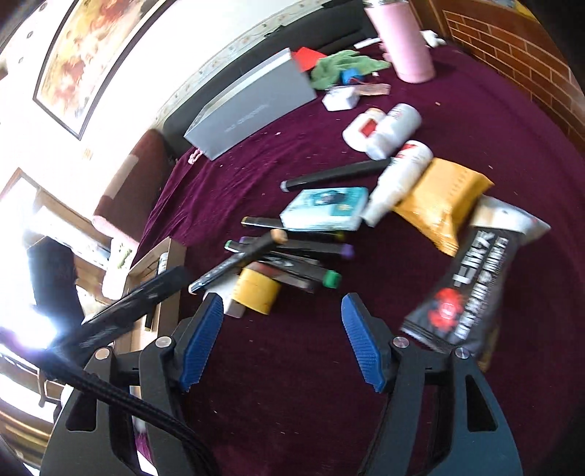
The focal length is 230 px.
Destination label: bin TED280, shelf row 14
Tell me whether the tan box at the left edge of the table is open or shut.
The tan box is open at the top.
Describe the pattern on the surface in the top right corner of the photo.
It has a brick pattern in reddish brown with lighter lines between the bricks.
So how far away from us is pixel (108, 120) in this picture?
139.7 cm
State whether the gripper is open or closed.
Open
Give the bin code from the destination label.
TED280
